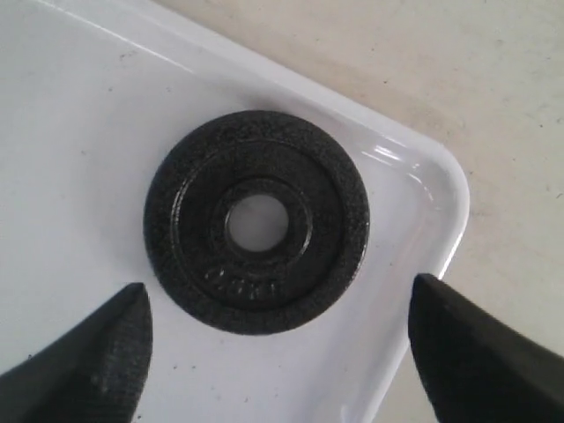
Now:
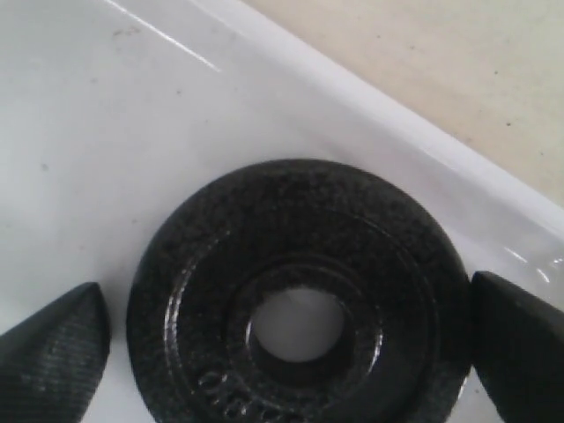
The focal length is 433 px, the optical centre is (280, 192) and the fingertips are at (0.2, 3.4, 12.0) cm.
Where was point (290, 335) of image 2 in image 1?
[253, 234]
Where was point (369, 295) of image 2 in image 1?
[301, 194]
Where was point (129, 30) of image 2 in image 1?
[131, 53]
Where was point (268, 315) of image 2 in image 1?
[237, 222]
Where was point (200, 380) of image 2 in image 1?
[206, 275]
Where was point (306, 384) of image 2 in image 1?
[272, 255]
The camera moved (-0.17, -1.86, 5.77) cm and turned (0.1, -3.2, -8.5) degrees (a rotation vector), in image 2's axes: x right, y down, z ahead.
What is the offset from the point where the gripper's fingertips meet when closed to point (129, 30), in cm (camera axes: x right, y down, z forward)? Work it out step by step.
In image 1: (131, 53)
Lens distortion: small
Without the rotation = (131, 53) rotated by (-0.1, 3.2, 8.5) degrees = (179, 38)
Shift in x = 179 - 129 = 50 px
Pixels from centre = 179 - 280 = -101 px
Depth = (focal length · move right - pixels from centre · move ahead) / shift = (433 · (-0.17) - (-101) · 5.77) / 50 = (-73.61 - (-582.77)) / 50 = 509.16 / 50 = 10.2 cm
Right of the camera = (x - centre x) · depth / focal length = (129 - 280) · 10.2 / 433 = -3.6 cm
Down from the camera = (y - centre y) · depth / focal length = (30 - 192) · 10.2 / 433 = -3.8 cm
Offset = (right, down, depth) - fingertips = (-3.6, -3.8, 10.2) - (0.2, 3.4, 12.0) = (-3.8, -7.2, -1.8) cm
Is that point where the fingertips would close? no
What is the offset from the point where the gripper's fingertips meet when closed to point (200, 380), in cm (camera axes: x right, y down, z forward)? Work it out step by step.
In image 1: (206, 275)
Lens distortion: small
Without the rotation = (206, 275) rotated by (-0.1, 3.2, 8.5) degrees = (219, 265)
Shift in y = 265 - 380 = -115 px
Pixels from centre = 265 - 192 = 73 px
Depth = (focal length · move down - pixels from centre · move ahead) / shift = (433 · (-1.86) - 73 · 5.77) / (-115) = (-805.38 - 421.21) / (-115) = -1226.59 / (-115) = 10.7 cm
Right of the camera = (x - centre x) · depth / focal length = (200 - 280) · 10.7 / 433 = -2.0 cm
Down from the camera = (y - centre y) · depth / focal length = (380 - 192) · 10.7 / 433 = 4.6 cm
Offset = (right, down, depth) - fingertips = (-2.0, 4.6, 10.7) - (0.2, 3.4, 12.0) = (-2.2, 1.2, -1.3) cm
Is that point where the fingertips would close? maybe
